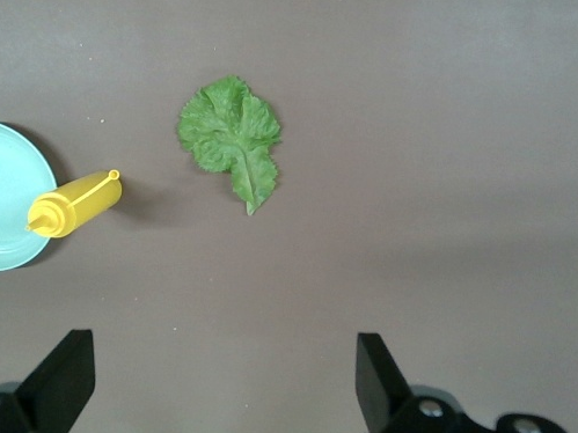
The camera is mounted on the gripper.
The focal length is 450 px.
Prompt: Please report the distance between the lens and the lettuce leaf at column 228, row 126. I need it in centimetres. Format: JSON
Response: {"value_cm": 55}

Prompt: Does the lettuce leaf at column 228, row 126 measure less than 30 cm from side to side? Format: JSON
Response: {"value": true}

